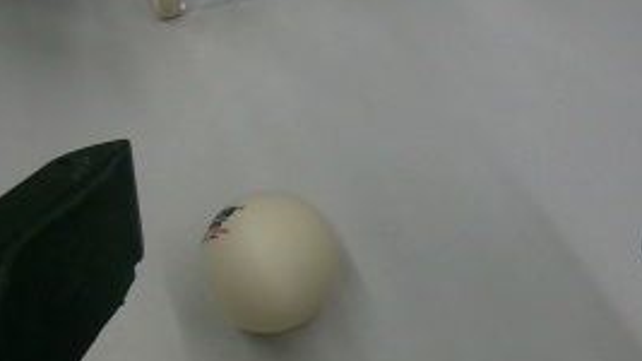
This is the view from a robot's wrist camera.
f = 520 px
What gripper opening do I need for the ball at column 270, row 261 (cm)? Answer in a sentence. My estimate is 3.7 centimetres.
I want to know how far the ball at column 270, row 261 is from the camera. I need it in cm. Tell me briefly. Estimated at 13.7 centimetres.
